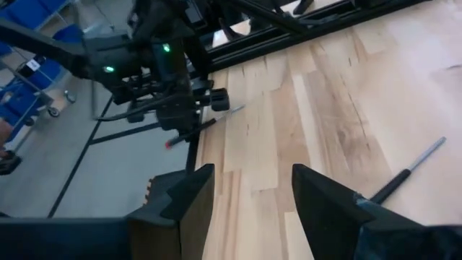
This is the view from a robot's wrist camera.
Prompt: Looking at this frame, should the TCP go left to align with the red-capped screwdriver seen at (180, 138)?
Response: yes

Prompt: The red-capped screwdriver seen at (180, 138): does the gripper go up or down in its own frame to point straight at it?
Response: To aim directly at the red-capped screwdriver seen at (180, 138), the end effector must shift, in its own frame, down.

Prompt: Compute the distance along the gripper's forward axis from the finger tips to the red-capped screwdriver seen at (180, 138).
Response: Along where the gripper points, the separation between its tips and the red-capped screwdriver seen at (180, 138) is 306 millimetres.

